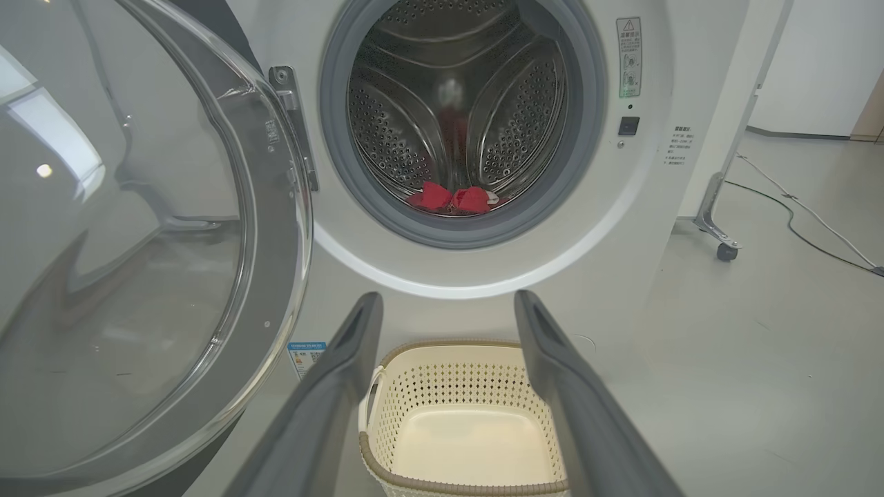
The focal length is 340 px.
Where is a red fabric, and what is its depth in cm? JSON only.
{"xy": [471, 199], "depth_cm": 47.8}
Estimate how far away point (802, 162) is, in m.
1.839
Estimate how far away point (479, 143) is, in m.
0.653
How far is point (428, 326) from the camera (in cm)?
49.6
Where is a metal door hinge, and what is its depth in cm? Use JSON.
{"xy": [280, 76], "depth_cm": 34.2}
